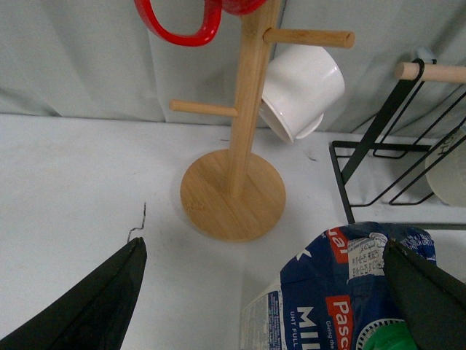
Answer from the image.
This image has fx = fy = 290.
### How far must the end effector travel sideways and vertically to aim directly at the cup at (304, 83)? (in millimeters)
50 mm to the right / 19 mm up.

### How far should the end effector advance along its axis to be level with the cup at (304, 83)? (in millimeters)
167 mm.

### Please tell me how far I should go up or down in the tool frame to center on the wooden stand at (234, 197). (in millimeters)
117 mm down.

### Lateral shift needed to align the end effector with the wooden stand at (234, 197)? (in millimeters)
7 mm to the left.

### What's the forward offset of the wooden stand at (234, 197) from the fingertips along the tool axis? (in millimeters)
206 mm.

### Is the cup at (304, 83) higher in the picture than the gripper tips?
Yes.

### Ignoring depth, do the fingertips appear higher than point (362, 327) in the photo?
Yes.

